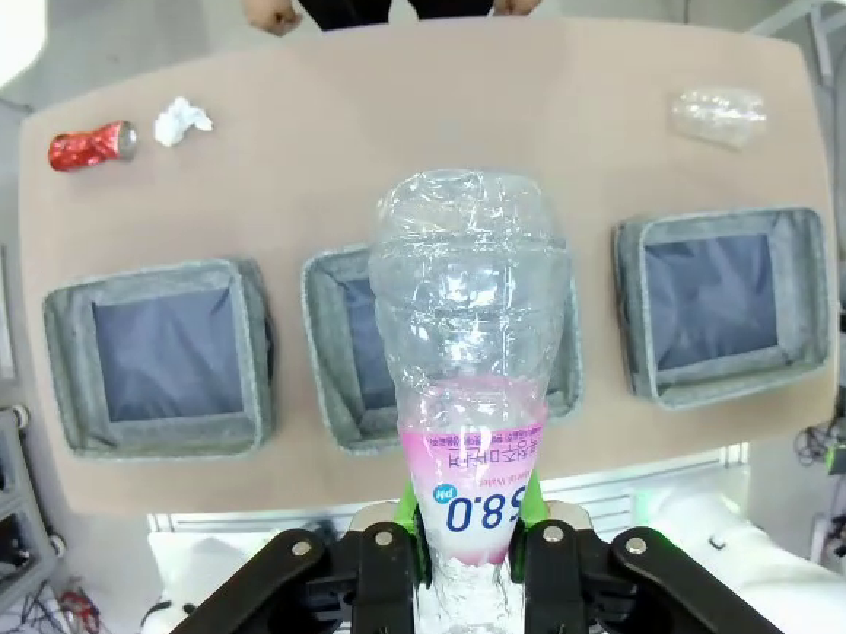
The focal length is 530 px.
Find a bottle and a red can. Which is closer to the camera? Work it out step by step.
Bottle: pixel (468, 260), depth ≈ 10.3 cm
Red can: pixel (73, 150), depth ≈ 52.8 cm
Comparison: 10.3 < 52.8
Closer: bottle
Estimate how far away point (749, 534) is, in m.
0.645
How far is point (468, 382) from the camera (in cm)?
10.5
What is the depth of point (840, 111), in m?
1.532
